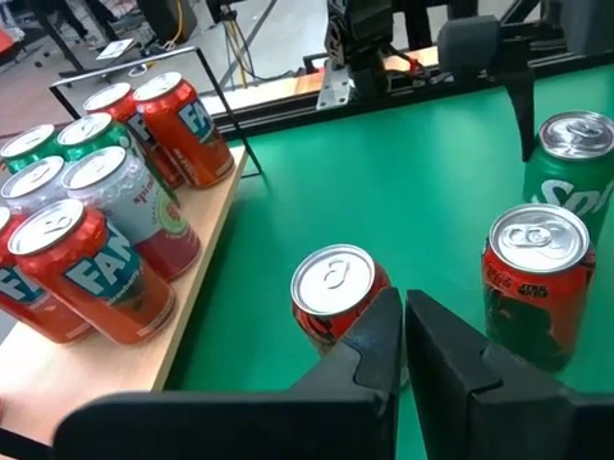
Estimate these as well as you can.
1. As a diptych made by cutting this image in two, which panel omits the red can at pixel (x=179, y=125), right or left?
right
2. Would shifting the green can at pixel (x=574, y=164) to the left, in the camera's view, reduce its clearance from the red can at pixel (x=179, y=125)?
yes
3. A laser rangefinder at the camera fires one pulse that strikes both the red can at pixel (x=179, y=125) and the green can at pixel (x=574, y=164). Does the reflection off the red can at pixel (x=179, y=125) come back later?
yes
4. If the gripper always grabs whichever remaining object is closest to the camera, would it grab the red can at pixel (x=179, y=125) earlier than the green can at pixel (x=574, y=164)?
no
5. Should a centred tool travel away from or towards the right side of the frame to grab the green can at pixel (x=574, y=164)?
towards
